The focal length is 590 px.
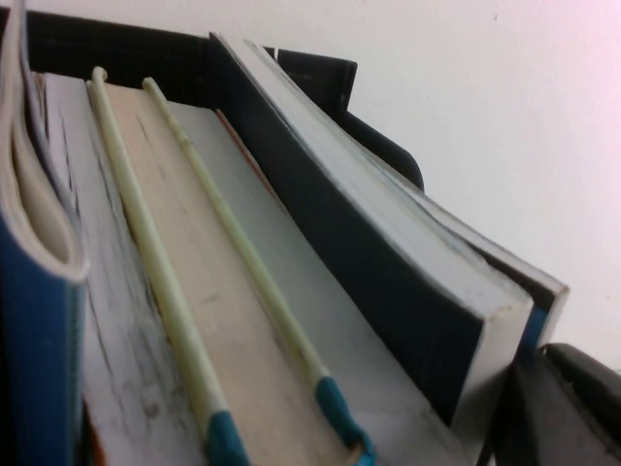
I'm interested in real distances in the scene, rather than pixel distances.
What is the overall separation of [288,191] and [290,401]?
0.257 ft

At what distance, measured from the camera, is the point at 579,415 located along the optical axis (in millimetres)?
86

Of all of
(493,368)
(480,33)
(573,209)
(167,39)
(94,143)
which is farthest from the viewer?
(573,209)

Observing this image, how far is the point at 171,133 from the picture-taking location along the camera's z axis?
0.661ft

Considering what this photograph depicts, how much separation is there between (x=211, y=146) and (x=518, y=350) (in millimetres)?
130

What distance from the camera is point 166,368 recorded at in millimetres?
108

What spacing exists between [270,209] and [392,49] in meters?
0.20

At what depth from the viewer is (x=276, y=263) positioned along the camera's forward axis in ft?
0.47

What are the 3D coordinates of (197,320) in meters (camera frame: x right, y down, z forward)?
(-0.023, 0.016, 0.119)

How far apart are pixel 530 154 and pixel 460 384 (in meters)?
0.36

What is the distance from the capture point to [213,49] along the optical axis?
263mm

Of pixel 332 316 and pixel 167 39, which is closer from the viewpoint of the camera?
pixel 332 316

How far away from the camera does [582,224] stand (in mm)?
505

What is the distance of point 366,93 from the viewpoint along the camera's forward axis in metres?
0.35

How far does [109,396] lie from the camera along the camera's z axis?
0.10 m

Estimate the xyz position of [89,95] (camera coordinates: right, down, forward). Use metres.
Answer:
(-0.082, -0.053, 0.219)

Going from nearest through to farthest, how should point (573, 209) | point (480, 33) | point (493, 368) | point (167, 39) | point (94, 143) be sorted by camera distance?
point (493, 368)
point (94, 143)
point (167, 39)
point (480, 33)
point (573, 209)

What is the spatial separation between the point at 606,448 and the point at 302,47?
275 millimetres

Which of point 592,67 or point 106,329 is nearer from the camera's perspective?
point 106,329

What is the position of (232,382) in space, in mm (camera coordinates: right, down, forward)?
(-14, 26, 106)

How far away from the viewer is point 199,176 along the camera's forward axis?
0.17 metres

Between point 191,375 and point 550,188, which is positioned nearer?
point 191,375

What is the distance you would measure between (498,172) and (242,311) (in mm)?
342
